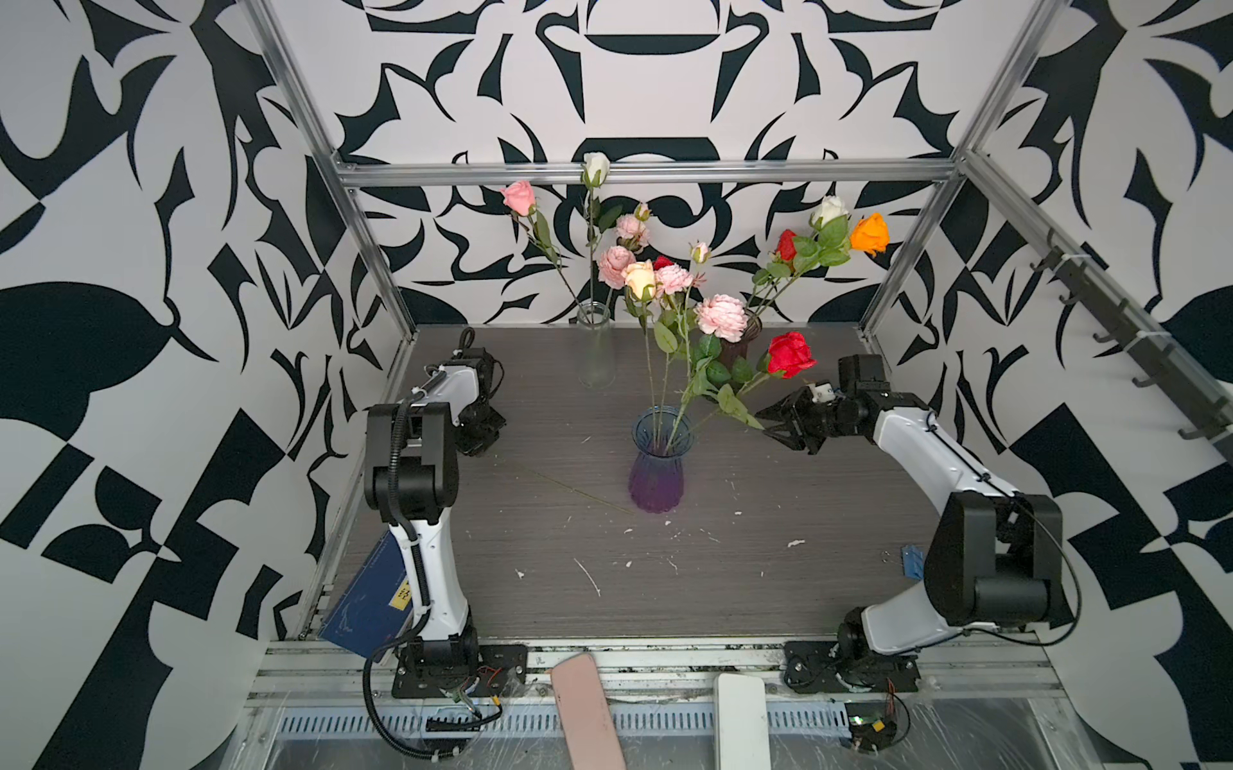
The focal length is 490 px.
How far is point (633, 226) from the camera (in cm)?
91.7
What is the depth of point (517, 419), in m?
1.090
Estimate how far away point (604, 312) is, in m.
0.997
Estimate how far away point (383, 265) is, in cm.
112.5
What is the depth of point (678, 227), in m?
1.079
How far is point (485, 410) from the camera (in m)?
0.867
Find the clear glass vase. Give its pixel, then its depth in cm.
(595, 340), 104.7 cm
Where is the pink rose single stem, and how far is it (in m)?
(537, 226), 0.891 m
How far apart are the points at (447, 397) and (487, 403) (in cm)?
20.3
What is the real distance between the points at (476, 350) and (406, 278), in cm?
41.7
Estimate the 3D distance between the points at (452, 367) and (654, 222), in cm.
56.4
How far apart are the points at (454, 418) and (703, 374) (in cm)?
37.0
